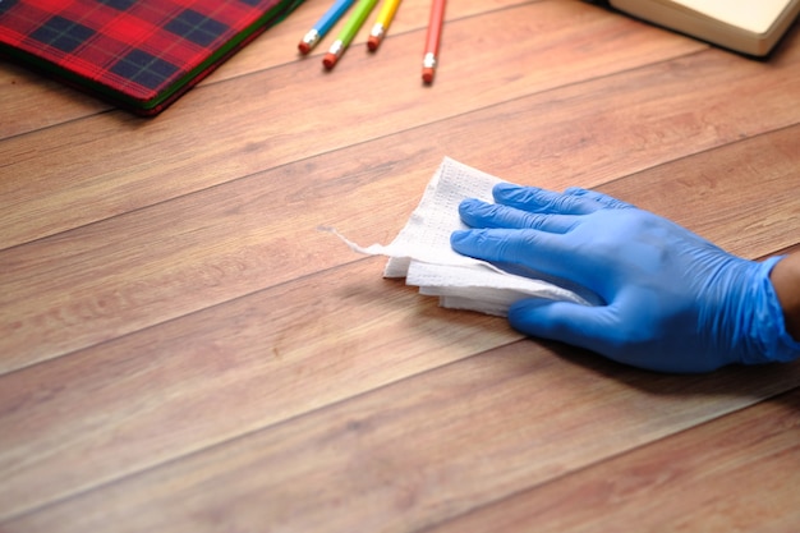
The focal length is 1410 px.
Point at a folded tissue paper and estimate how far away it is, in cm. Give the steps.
Location: (455, 267)
Edge pixels: (325, 229), (593, 303)
Size in the image = √((593 - 325)² + (303 - 229)²) = 278 px
Actual size ≈ 15.5 cm
Distance from the camera = focal length × actual size / size in the image = 1410 × 15.5 / 278 = 78.6 cm
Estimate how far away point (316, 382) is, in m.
0.753
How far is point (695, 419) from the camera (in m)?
0.743
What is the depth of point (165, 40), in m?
0.926
